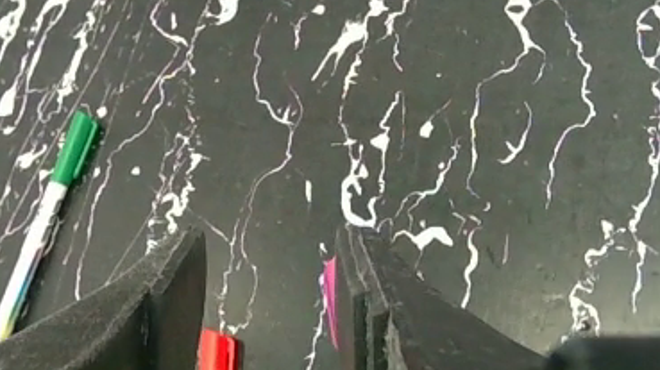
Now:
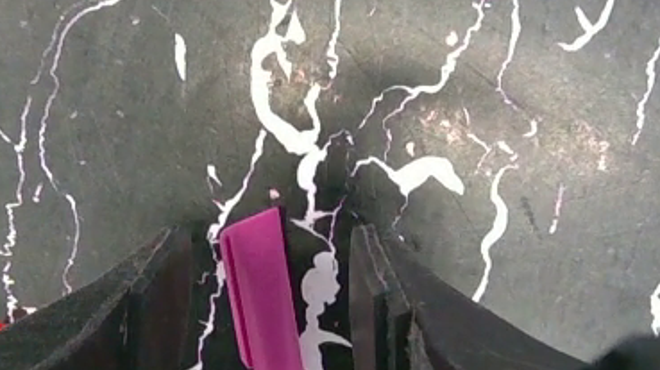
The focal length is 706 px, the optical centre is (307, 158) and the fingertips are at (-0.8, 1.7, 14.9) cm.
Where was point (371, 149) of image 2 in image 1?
[402, 226]
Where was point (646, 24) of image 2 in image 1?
[546, 143]
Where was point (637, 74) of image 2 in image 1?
[544, 170]
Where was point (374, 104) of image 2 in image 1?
[403, 203]
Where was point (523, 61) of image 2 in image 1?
[479, 171]
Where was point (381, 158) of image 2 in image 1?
[408, 230]
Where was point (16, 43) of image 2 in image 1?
[234, 194]
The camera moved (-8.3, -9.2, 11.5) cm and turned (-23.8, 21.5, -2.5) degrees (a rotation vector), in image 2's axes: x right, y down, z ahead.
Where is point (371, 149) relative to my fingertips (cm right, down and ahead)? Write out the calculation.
Same point in image 1: (402, 226)
Lens distortion: small
With the camera's turn undone = (402, 226) rotated by (23.8, -21.5, 2.5) degrees = (131, -83)
Shift in x = 131 - 371 = -240 px
Pixels from centre = 131 - 307 = -176 px
Depth = (focal length · move right - pixels from centre · move ahead) / shift = (706 · (-8.3) - (-176) · 11.5) / (-240) = (-5859.8 - (-2024)) / (-240) = -3835.8 / (-240) = 16.0 cm
Right of the camera = (x - centre x) · depth / focal length = (371 - 307) · 16.0 / 706 = 1.5 cm
Down from the camera = (y - centre y) · depth / focal length = (149 - 158) · 16.0 / 706 = -0.2 cm
From the fingertips = (right, down, depth) - fingertips = (1.5, -0.2, 16.0) - (-0.8, 1.7, 14.9) = (2.3, -1.9, 1.1) cm
Between the fingers? no
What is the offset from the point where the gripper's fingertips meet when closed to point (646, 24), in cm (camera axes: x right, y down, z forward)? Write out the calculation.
Same point in image 1: (546, 143)
Lens distortion: small
With the camera's turn undone = (546, 143) rotated by (23.8, -21.5, 2.5) degrees = (285, -160)
Shift in x = 285 - 646 = -361 px
Pixels from centre = 285 - 307 = -22 px
Depth = (focal length · move right - pixels from centre · move ahead) / shift = (706 · (-8.3) - (-22) · 11.5) / (-361) = (-5859.8 - (-253)) / (-361) = -5606.8 / (-361) = 15.5 cm
Right of the camera = (x - centre x) · depth / focal length = (646 - 307) · 15.5 / 706 = 7.4 cm
Down from the camera = (y - centre y) · depth / focal length = (24 - 158) · 15.5 / 706 = -2.9 cm
From the fingertips = (right, down, depth) - fingertips = (7.4, -2.9, 15.5) - (-0.8, 1.7, 14.9) = (8.2, -4.6, 0.6) cm
Between the fingers? no
